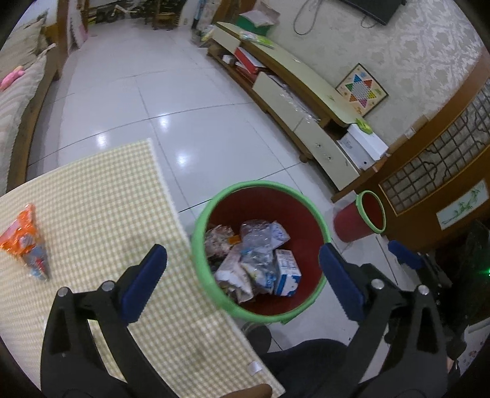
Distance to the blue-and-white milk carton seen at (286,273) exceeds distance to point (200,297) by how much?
79 millimetres

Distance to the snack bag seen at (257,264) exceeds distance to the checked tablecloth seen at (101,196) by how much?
76 millimetres

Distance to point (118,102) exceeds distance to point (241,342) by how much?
663 millimetres

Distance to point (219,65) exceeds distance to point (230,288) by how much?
1209 millimetres

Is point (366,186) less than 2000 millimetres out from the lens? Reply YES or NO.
YES

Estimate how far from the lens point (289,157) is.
1122 millimetres

